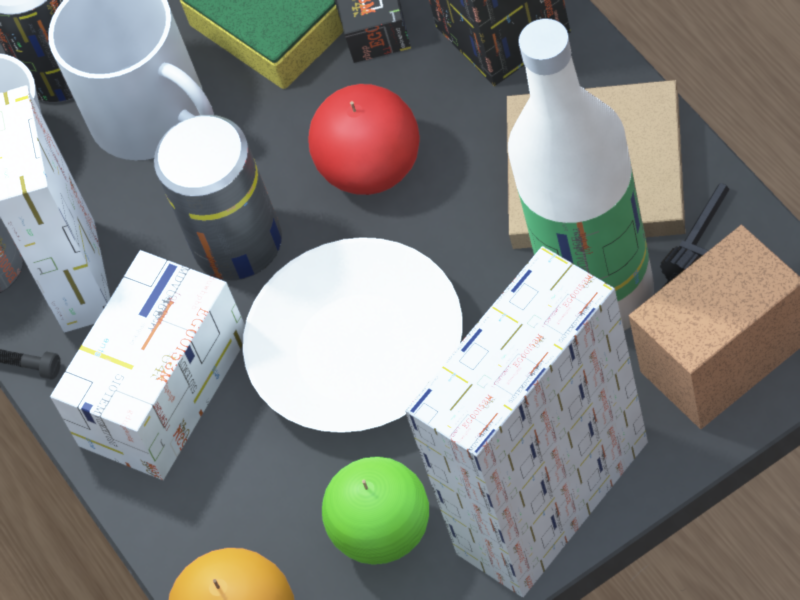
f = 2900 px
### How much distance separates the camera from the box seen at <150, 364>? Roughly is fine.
Maybe 6 feet.

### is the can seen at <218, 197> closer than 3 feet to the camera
no

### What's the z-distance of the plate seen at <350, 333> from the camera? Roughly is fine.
About 7 feet from the camera.

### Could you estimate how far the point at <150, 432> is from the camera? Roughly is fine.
It's about 6 feet away.

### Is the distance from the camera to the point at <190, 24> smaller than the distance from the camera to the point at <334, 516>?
no

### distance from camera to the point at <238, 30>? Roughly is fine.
Somewhere near 7 feet.

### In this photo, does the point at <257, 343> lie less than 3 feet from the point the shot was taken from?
no

